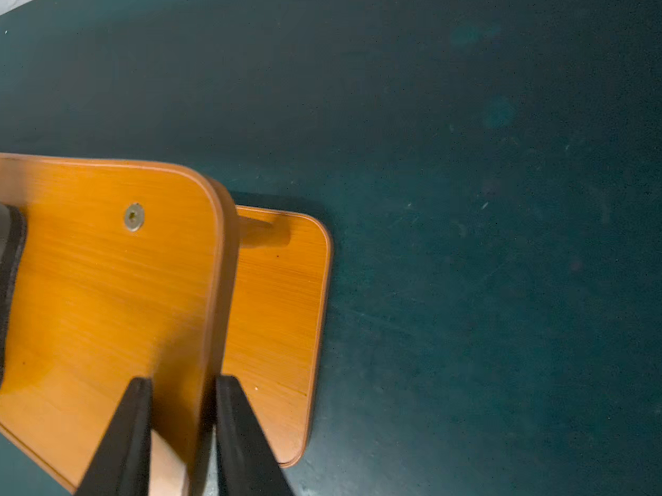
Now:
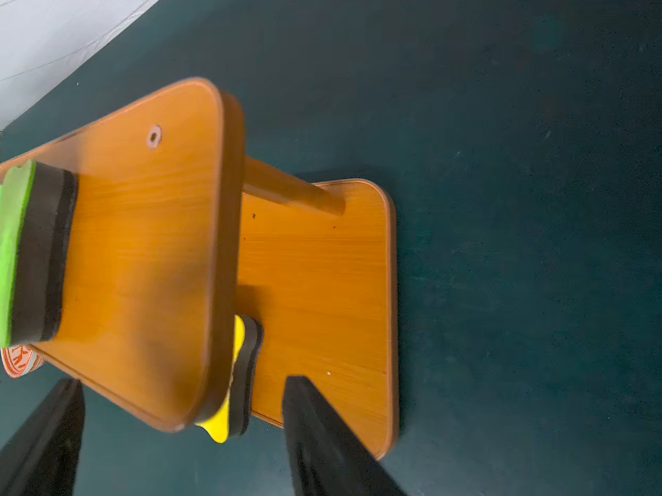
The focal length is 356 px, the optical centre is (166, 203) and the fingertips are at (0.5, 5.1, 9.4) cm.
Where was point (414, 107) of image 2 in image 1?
[372, 154]
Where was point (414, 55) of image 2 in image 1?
[379, 104]
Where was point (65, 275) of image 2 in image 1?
[8, 330]
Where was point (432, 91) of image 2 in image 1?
[390, 142]
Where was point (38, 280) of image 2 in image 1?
out of view
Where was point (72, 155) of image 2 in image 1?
[16, 186]
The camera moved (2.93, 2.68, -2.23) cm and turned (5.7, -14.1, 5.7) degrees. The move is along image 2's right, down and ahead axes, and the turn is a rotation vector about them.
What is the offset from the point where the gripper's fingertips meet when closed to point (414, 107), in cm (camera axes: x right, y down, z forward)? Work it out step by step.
In image 1: (372, 154)
Lens distortion: small
Corrected for the turn = (372, 154) rotated by (-5.7, 14.1, -5.7) degrees = (502, 155)
Disparity in x = 502 - 414 = 88 px
Pixels from centre = 502 - 166 = 336 px
Depth = (focal length * move right - pixels from centre * move ahead) / disparity = (356 * 2.93 - 336 * (-2.23)) / 88 = (1043.08 - (-749.28)) / 88 = 1792.36 / 88 = 20.4 cm
Right of the camera: about 14.3 cm
Down from the camera: about -5.1 cm
Offset = (right, down, depth) - fingertips = (14.3, -5.1, 20.4) - (0.5, 5.1, 9.4) = (13.8, -10.2, 11.0) cm
Between the fingers? no
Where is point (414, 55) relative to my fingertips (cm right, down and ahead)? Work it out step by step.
In image 1: (379, 104)
Lens distortion: small
Corrected for the turn = (379, 104) rotated by (-5.7, 14.1, -5.7) degrees = (500, 96)
Disparity in x = 500 - 414 = 86 px
Pixels from centre = 500 - 166 = 334 px
Depth = (focal length * move right - pixels from centre * move ahead) / disparity = (356 * 2.93 - 334 * (-2.23)) / 86 = (1043.08 - (-744.82)) / 86 = 1787.9 / 86 = 20.8 cm
Right of the camera: about 14.6 cm
Down from the camera: about -8.0 cm
Offset = (right, down, depth) - fingertips = (14.6, -8.0, 20.8) - (0.5, 5.1, 9.4) = (14.1, -13.1, 11.4) cm
Between the fingers? no
